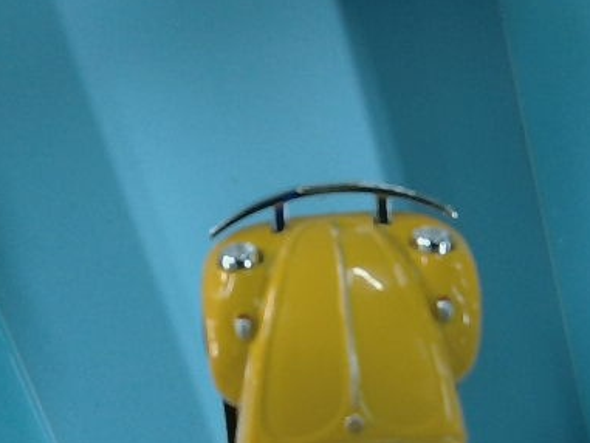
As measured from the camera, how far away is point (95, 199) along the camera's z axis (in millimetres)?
266

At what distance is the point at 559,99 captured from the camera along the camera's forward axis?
0.251m

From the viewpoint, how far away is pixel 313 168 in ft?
0.895

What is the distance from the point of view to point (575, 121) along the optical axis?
0.246 metres

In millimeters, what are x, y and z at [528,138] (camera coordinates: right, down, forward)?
(91, -32, 280)

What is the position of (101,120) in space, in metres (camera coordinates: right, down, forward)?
(-0.070, -0.037, 0.261)

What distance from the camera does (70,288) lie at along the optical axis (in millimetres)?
271

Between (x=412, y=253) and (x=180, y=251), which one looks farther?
(x=180, y=251)

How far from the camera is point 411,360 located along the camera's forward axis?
120mm

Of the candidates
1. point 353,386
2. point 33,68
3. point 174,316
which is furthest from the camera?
point 174,316

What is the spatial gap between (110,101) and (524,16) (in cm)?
15.1

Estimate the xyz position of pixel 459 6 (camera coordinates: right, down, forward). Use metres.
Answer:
(0.061, -0.079, 0.267)

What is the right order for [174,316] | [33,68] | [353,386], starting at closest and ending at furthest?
1. [353,386]
2. [33,68]
3. [174,316]

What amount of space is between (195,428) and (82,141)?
0.399ft

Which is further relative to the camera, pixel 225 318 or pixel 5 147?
pixel 5 147

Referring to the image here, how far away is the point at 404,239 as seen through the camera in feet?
0.439

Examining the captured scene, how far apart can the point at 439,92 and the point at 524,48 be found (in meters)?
0.034

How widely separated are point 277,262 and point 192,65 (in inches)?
5.94

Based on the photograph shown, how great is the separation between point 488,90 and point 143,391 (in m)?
0.178

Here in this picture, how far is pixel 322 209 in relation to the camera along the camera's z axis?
0.283 metres

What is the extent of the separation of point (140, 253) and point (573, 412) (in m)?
0.197

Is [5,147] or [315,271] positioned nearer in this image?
[315,271]

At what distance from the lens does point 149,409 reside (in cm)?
28.4
